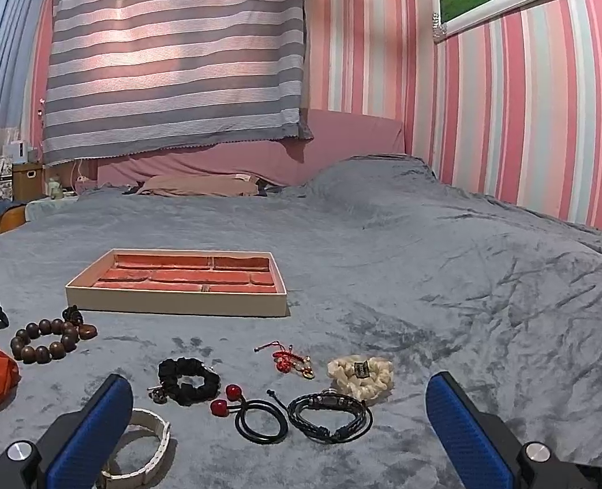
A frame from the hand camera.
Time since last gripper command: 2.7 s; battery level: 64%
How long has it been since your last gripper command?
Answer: 2.7 s
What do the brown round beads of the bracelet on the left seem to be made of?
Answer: They look like wood.
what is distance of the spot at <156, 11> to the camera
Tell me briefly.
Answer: I'd say 181.7 cm.
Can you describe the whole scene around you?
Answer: I'm looking across a bed with a rumpled grey cover, where an open box with reddish compartments sits behind a scatter of bracelets and hair ties. Behind the bed are a pink headboard, a grey striped curtain and walls with pink, white and pale blue-green stripes. The two blue-padded fingers of my gripper reach in from the bottom of the view.
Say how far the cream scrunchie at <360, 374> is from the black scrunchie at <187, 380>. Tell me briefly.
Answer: Roughly 18.5 cm.
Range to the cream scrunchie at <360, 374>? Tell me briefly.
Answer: I'd say 36.4 cm.
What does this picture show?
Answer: It shows a bed with a grey cover, on which bracelets, hair ties and an open shallow box are laid out in front of my gripper.
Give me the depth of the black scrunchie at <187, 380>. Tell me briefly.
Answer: It's about 33.9 cm away.
